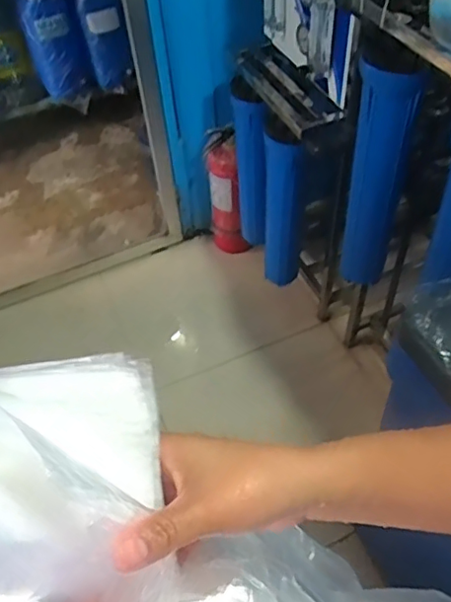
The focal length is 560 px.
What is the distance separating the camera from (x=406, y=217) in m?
1.78

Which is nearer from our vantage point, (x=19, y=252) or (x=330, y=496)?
(x=330, y=496)

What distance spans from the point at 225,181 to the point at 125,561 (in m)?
1.55

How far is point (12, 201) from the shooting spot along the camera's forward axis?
2.31 metres

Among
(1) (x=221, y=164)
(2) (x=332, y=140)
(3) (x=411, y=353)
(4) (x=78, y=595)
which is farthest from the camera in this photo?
(1) (x=221, y=164)

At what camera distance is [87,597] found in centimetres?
27.9

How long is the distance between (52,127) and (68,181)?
29.8 cm

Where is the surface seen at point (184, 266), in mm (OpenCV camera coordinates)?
(-143, -118, 1958)

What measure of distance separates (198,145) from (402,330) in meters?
1.12

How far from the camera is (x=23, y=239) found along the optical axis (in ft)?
7.07

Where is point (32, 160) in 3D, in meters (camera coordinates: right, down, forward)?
(-0.849, -0.618, 2.513)

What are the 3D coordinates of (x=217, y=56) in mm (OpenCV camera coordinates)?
(-20, -657, 1516)

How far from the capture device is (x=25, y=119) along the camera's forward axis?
244.7 centimetres

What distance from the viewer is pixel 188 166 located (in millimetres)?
1772

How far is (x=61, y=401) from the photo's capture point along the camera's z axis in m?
0.32

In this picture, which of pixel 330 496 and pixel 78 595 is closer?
pixel 78 595

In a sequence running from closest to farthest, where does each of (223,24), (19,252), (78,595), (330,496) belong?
(78,595)
(330,496)
(223,24)
(19,252)

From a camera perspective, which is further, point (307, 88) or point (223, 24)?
point (223, 24)

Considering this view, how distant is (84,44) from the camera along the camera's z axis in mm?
2252

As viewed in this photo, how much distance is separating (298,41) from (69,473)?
1.30 meters

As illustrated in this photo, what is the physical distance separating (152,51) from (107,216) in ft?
2.67

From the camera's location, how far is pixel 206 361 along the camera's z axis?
6.100 feet

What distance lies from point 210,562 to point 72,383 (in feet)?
0.47
